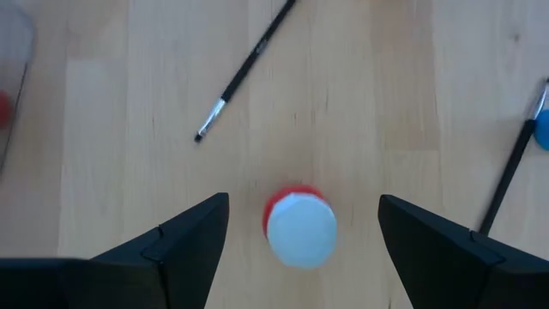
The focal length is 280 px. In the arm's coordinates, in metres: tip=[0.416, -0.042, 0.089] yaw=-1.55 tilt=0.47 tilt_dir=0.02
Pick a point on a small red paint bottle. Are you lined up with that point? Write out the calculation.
Small red paint bottle: pixel (298, 225)
Where the gripper would land: (302, 205)
Error right in the image ≈ -0.002 m
Error up in the image ≈ -0.007 m
Image right, in the arm's axes = (cos(yaw), sin(yaw)) = (cos(-1.55), sin(-1.55)) = (0.021, -1.000)
Image up, in the arm's axes = (-sin(yaw), cos(yaw)) = (1.000, 0.021)
Move = error right · image right + error up · image up = -0.002 · (0.021, -1.000) + (-0.007) · (1.000, 0.021) = (-0.007, 0.002) m
Target = tip + move = (0.416, -0.042) + (-0.007, 0.002) = (0.409, -0.040) m
Distance to move = √((-0.007)² + 0.002²) = 0.007 m
Lined up (within 0.02 m)? 0.007 < 0.02, so yes
